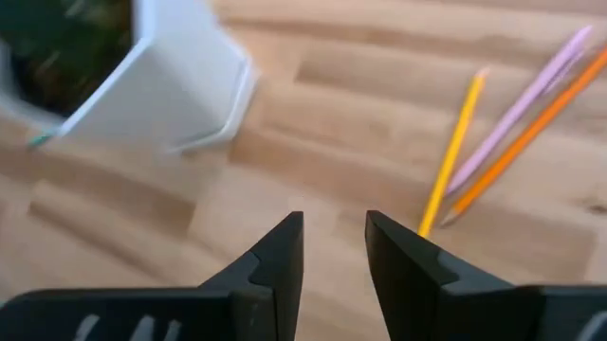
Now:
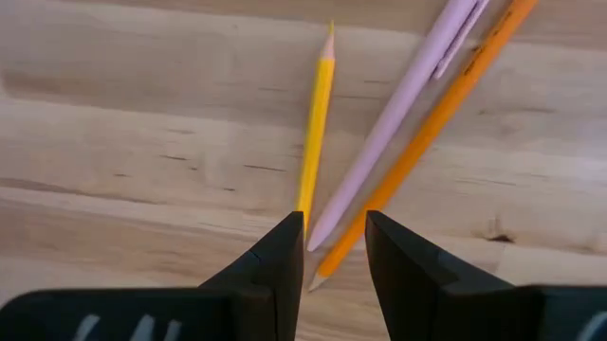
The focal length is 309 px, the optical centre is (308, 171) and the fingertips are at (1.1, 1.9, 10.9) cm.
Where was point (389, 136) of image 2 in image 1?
[511, 124]
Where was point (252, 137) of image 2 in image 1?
[425, 117]
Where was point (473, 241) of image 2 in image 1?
[572, 209]
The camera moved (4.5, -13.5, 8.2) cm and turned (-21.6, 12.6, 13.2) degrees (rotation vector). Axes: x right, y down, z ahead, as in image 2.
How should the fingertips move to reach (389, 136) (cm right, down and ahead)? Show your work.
Same point in image 1: (511, 124)
Lens distortion: small
Without the rotation = (511, 124) rotated by (21.6, -12.6, -13.2) degrees = (419, -37)
Shift in y = -37 - 136 = -173 px
Pixels from centre = -37 - 171 = -208 px
Depth = (focal length * move down - pixels from centre * move ahead) / shift = (309 * (-13.5) - (-208) * 8.2) / (-173) = (-4171.5 - (-1705.6)) / (-173) = -2465.9 / (-173) = 14.3 cm
Right of the camera = (x - centre x) * depth / focal length = (389 - 308) * 14.3 / 309 = 3.7 cm
Down from the camera = (y - centre y) * depth / focal length = (136 - 171) * 14.3 / 309 = -1.6 cm
Offset = (right, down, depth) - fingertips = (3.7, -1.6, 14.3) - (1.1, 1.9, 10.9) = (2.6, -3.5, 3.4) cm
If I closed now, would that point be between the fingertips? no
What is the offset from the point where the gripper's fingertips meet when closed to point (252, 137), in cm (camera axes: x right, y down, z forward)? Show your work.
Same point in image 1: (425, 117)
Lens distortion: small
Without the rotation = (425, 117) rotated by (21.6, -12.6, -13.2) degrees = (334, -32)
Shift in y = -32 - 137 = -169 px
Pixels from centre = -32 - 171 = -203 px
Depth = (focal length * move down - pixels from centre * move ahead) / shift = (309 * (-13.5) - (-203) * 8.2) / (-169) = (-4171.5 - (-1664.6)) / (-169) = -2506.9 / (-169) = 14.8 cm
Right of the camera = (x - centre x) * depth / focal length = (252 - 308) * 14.8 / 309 = -2.7 cm
Down from the camera = (y - centre y) * depth / focal length = (137 - 171) * 14.8 / 309 = -1.6 cm
Offset = (right, down, depth) - fingertips = (-2.7, -1.6, 14.8) - (1.1, 1.9, 10.9) = (-3.8, -3.5, 3.9) cm
If I closed now, would that point be between the fingertips? no
